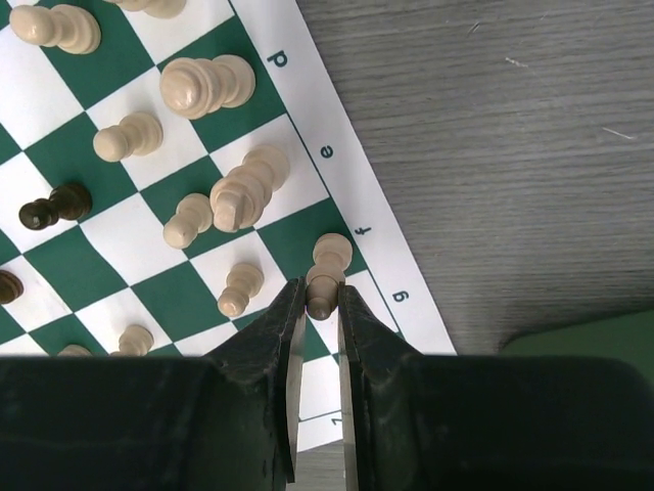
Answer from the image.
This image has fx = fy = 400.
Input: Of the two, the surface at (206, 257) and the surface at (307, 73), which is closest to the camera?
Output: the surface at (307, 73)
Input: Please report the distance between the lens and the surface at (296, 188).
Output: about 16.5 cm
Input: Is the surface at (572, 84) nearer than 20 cm to the camera or not? Answer yes or no.
Output: yes
Input: What's the extra depth of the surface at (269, 134) beyond the surface at (241, 343)?
Output: about 6.8 cm
